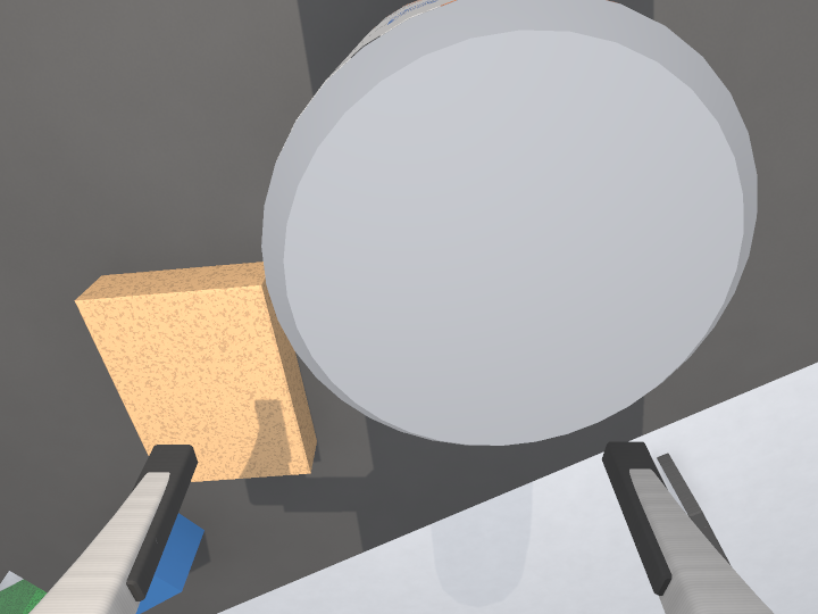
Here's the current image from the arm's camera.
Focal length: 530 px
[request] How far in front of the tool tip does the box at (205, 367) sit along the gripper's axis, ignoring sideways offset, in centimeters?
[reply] 6.5 cm.
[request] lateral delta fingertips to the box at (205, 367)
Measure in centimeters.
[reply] Left by 7.3 cm.
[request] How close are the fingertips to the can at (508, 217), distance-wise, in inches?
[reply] 2.9 in.
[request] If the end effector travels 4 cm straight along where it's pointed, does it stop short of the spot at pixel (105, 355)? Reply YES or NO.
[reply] YES.
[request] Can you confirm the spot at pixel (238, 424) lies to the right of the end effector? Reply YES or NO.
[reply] NO.
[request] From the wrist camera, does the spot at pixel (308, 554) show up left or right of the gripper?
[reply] Left.
